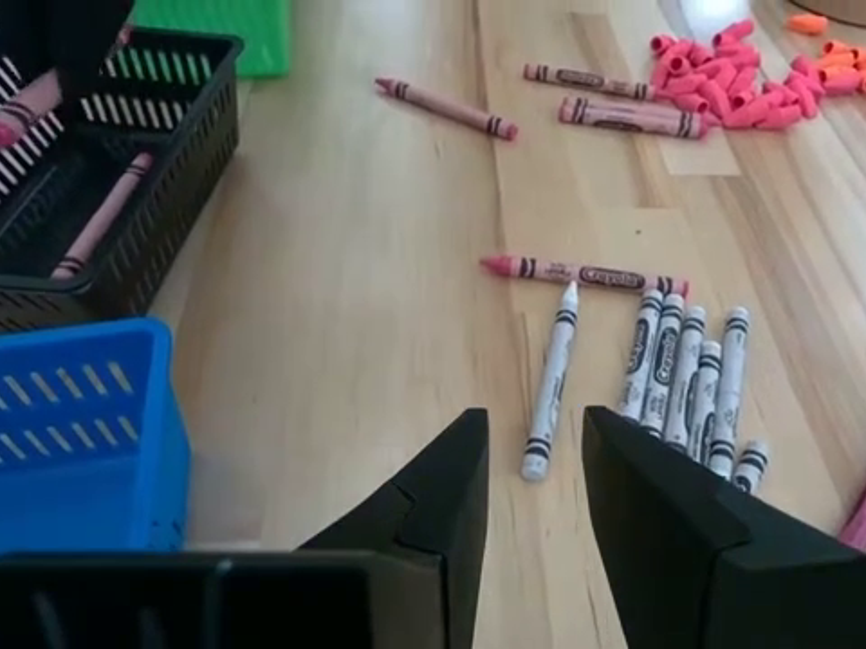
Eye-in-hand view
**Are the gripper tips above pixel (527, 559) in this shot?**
Yes.

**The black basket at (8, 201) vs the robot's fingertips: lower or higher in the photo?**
In the photo, the black basket at (8, 201) appears higher than the robot's fingertips.

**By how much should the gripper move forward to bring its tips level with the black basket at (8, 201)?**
Approximately 17.1cm.

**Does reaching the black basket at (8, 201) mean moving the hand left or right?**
Hmm, left.

